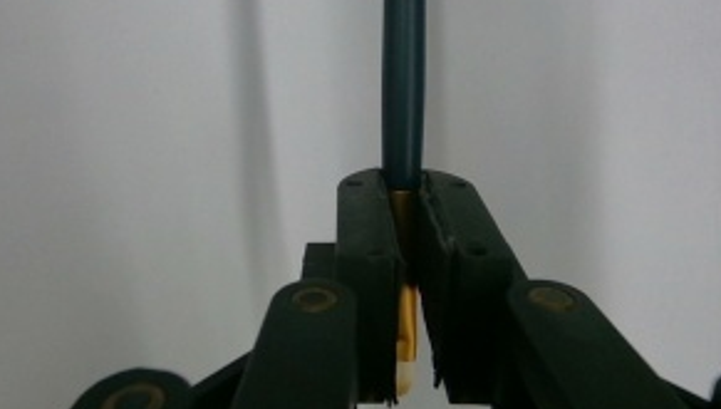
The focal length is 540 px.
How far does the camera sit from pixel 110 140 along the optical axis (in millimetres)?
151

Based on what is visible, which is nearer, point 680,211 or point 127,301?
point 127,301

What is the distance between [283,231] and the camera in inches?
6.40

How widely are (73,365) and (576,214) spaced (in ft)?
0.531

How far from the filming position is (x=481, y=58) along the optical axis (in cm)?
16.5

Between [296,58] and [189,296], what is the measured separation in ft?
0.253

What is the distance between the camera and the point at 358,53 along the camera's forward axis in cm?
15.9

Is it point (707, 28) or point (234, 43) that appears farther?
point (707, 28)

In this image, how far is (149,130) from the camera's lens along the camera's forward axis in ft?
0.500

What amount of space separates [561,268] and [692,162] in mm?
58

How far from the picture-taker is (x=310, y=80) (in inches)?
6.22

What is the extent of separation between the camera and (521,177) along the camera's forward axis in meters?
0.173

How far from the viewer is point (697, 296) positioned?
0.189 m

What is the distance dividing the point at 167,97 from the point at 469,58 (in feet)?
0.298

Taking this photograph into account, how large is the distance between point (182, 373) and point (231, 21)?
0.105 metres

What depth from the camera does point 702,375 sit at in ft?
0.635

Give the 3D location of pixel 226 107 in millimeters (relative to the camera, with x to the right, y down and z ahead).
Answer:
(-39, -28, 155)

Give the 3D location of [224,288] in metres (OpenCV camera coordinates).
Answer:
(-0.041, 0.025, 0.162)

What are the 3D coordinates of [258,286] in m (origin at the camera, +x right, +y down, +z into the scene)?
(-0.031, 0.025, 0.164)

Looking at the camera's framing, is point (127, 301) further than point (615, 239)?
No

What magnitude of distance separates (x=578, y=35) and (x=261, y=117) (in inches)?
4.06
